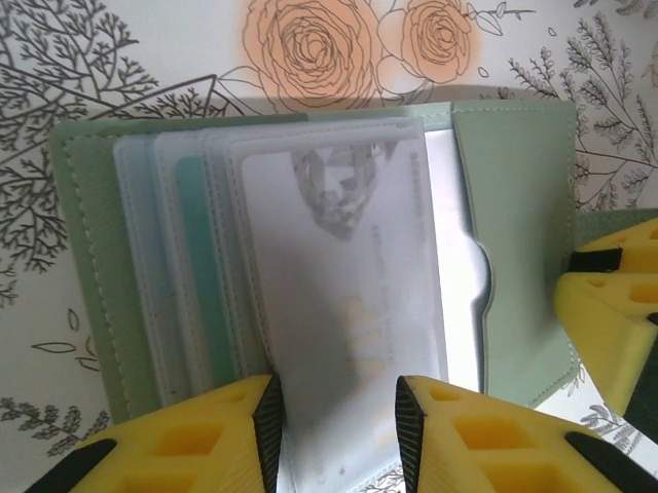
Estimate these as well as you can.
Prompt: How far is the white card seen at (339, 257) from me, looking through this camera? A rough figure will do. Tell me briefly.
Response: 0.10 m.

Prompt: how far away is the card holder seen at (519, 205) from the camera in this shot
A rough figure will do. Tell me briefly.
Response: Close to 0.14 m.

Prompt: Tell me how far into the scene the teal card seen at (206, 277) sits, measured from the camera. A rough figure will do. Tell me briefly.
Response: Around 0.09 m.

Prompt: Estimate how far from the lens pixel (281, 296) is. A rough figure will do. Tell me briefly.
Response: Looks like 0.10 m.

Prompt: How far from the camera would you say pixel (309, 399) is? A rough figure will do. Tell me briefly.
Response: Somewhere near 0.10 m.

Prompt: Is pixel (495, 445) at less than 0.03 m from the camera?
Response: no

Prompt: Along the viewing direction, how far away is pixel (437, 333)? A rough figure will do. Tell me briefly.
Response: 0.12 m, roughly.

